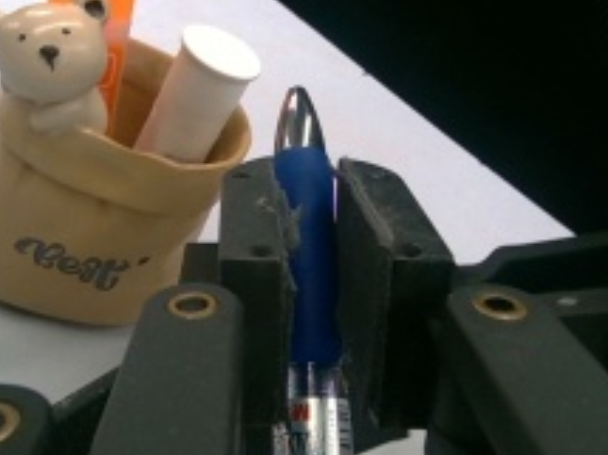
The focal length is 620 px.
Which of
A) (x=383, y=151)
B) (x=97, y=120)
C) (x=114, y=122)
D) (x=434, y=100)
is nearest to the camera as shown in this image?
(x=97, y=120)

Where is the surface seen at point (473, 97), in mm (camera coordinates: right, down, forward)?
(291, -227, 1091)

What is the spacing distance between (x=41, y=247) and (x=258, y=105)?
234mm

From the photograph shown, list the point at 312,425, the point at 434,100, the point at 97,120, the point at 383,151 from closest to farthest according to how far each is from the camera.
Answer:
the point at 312,425 → the point at 97,120 → the point at 383,151 → the point at 434,100

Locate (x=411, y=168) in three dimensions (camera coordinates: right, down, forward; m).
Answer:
(0.072, -0.041, 0.425)

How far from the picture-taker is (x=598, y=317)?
0.134 meters

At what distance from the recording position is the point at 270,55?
1.505 feet

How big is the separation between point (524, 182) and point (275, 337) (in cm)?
108.5

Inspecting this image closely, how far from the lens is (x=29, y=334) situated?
19.5 centimetres

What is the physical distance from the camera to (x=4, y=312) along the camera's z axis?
196mm

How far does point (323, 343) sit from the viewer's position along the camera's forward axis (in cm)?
8.8

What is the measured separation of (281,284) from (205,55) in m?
0.124

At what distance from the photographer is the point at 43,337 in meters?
0.197

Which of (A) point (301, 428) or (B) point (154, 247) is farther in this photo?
(B) point (154, 247)

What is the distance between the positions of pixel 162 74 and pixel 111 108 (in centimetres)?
2.3

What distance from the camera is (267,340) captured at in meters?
0.075

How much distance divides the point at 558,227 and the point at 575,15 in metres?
0.662

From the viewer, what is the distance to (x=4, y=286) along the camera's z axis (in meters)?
0.187

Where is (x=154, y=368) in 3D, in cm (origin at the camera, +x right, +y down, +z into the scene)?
(-1.5, 1.4, 5.9)

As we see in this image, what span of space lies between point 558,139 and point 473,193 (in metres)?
0.687

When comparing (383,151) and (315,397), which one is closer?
(315,397)

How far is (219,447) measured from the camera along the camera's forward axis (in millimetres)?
51

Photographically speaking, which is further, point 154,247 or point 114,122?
point 114,122
